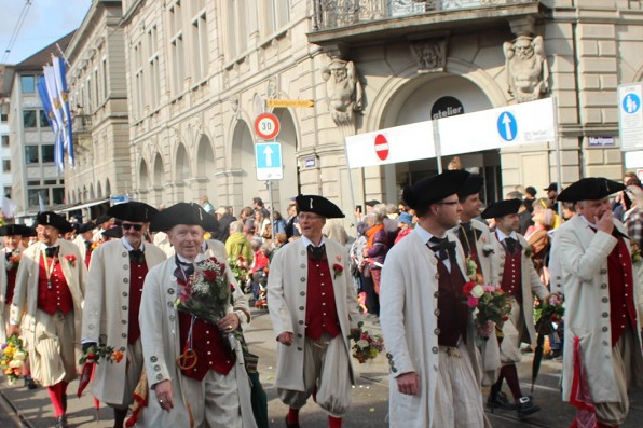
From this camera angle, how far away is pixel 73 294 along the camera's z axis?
8.49 meters

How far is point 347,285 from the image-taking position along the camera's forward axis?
6944mm

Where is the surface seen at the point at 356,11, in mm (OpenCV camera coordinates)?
(824, -4887, 20241)

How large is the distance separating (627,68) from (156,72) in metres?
24.0

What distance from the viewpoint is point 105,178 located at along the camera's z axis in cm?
4886

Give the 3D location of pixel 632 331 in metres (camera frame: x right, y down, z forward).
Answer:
(2.13, 0.81, 5.87)

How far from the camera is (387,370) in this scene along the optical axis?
10.5 meters

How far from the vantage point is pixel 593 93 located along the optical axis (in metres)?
19.1

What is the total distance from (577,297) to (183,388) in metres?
2.77

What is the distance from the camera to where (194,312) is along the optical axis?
17.6ft

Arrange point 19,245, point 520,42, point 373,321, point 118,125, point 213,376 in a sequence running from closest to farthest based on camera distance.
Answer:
point 213,376 < point 19,245 < point 373,321 < point 520,42 < point 118,125

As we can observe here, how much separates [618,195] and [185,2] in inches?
937

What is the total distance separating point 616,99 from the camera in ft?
63.2

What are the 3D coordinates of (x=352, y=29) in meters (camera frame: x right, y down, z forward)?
(0.71, -4.38, 19.94)

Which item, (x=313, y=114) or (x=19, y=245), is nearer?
(x=19, y=245)

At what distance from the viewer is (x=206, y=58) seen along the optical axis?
31.3m

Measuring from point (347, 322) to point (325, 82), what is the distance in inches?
584

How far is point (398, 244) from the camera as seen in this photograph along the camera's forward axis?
5.11 m

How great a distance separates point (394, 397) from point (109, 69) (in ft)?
149

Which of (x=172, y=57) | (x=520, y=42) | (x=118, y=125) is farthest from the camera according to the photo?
(x=118, y=125)

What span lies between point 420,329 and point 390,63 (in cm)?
1612

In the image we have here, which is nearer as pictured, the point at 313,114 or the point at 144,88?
the point at 313,114
